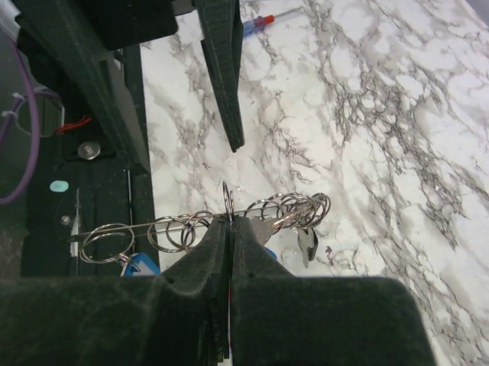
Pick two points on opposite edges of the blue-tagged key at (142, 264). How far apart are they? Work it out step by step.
Physical span ≈ 3.6 cm
Edge pixels: (125, 264), (156, 264)
Span in pixels = 156 − 125 = 31 px
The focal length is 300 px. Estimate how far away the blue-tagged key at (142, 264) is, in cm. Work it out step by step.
Depth = focal length × physical span ÷ span in pixels = 300 × 3.6 ÷ 31 = 34.8 cm
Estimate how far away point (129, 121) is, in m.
0.14
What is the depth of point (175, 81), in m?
0.49
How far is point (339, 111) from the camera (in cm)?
48.4
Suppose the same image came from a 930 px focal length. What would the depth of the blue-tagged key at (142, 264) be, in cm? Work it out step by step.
Depth = focal length × physical span ÷ span in pixels = 930 × 3.6 ÷ 31 = 108.0 cm
